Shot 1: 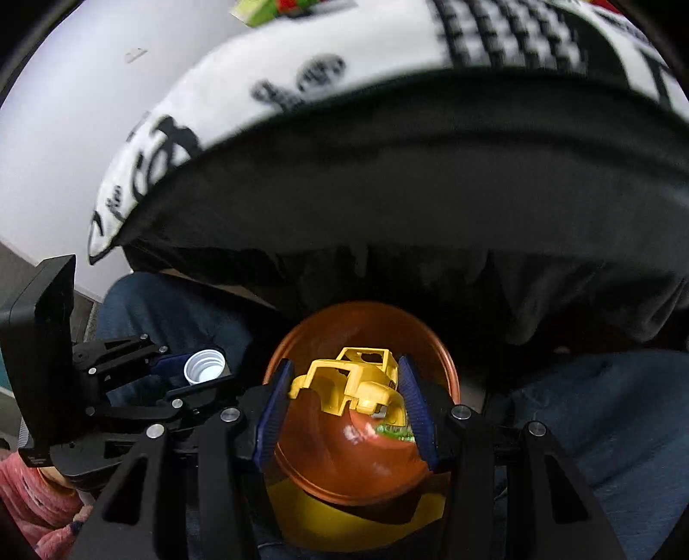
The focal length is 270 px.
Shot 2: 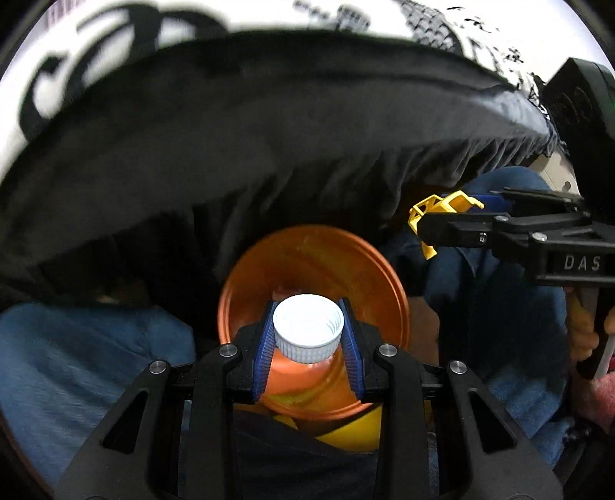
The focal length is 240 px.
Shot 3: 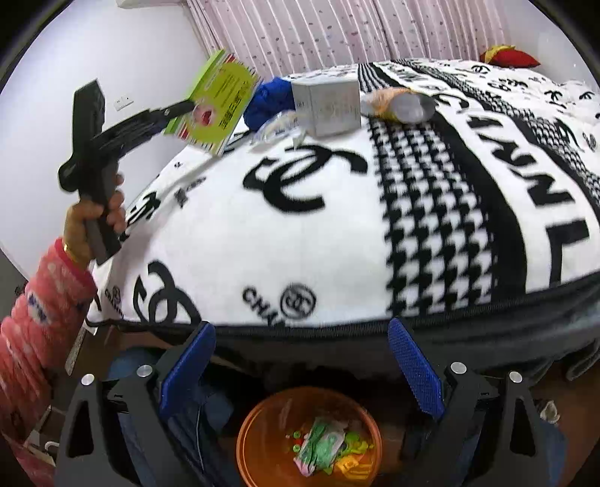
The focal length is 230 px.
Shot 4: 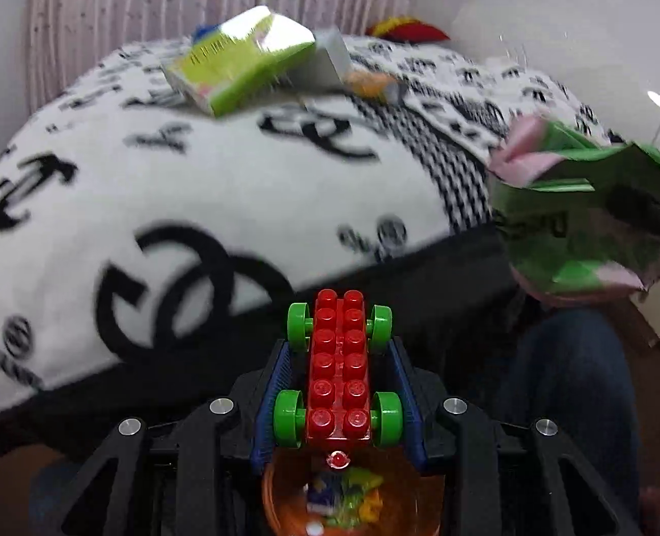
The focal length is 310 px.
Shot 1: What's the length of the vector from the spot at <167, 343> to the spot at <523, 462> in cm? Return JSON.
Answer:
{"answer_cm": 31.7}
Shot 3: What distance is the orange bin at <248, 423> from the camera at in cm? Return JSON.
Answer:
{"answer_cm": 31.6}
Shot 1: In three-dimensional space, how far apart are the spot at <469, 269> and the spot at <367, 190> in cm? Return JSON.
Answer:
{"answer_cm": 12.0}
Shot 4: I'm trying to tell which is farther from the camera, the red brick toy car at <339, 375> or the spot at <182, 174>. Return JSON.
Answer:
{"answer": "spot at <182, 174>"}
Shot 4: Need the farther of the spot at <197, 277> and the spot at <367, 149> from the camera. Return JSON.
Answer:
{"answer": "spot at <367, 149>"}
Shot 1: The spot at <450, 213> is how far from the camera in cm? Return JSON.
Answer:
{"answer_cm": 15.8}
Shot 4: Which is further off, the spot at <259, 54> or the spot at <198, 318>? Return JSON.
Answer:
{"answer": "spot at <259, 54>"}
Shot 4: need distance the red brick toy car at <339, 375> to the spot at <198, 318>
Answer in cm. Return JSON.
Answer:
{"answer_cm": 10.1}
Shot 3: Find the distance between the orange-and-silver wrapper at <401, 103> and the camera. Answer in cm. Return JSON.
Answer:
{"answer_cm": 17.3}
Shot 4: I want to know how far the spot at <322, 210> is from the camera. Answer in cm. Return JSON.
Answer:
{"answer_cm": 21.2}
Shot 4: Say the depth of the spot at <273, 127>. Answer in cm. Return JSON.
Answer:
{"answer_cm": 24.7}
